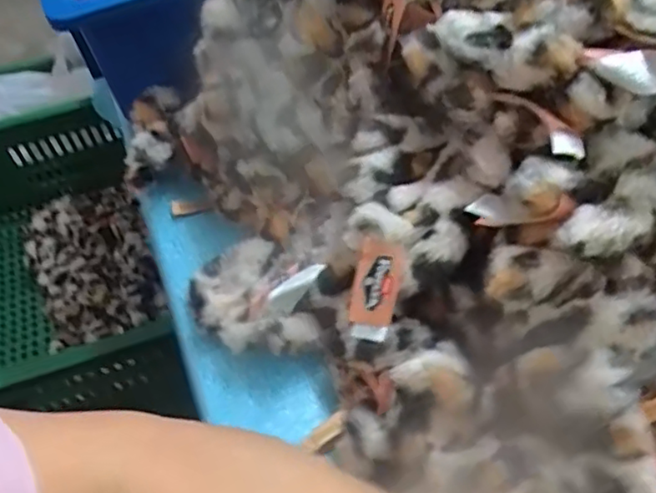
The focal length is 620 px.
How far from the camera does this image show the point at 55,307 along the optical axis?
0.844 m

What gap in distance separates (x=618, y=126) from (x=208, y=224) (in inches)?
10.13

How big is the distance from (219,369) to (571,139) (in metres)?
0.226

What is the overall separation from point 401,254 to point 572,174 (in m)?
0.088

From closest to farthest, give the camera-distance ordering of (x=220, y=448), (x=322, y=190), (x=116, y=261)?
(x=220, y=448), (x=322, y=190), (x=116, y=261)

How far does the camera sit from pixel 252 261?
37.4 cm

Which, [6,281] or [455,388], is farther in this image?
[6,281]

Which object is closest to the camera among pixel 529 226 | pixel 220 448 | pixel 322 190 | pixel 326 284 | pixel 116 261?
pixel 220 448

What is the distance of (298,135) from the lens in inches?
14.52

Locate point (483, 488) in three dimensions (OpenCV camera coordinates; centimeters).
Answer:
(6.8, 10.5, 27.0)

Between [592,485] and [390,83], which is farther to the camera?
[390,83]

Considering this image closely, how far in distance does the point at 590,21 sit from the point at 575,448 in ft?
0.568

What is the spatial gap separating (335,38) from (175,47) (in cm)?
18.6

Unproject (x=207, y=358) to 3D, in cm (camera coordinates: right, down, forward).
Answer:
(-7.1, 6.6, 36.6)

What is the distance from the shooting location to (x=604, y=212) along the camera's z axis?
0.800 ft

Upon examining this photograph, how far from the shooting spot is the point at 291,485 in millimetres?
230

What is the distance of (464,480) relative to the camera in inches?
10.82

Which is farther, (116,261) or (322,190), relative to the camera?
(116,261)

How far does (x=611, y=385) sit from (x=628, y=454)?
0.030 meters

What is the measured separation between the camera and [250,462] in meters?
0.237

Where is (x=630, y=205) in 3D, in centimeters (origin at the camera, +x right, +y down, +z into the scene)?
(12.2, -1.6, 25.0)

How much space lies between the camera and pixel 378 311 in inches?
12.25

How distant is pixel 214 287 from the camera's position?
1.226 feet
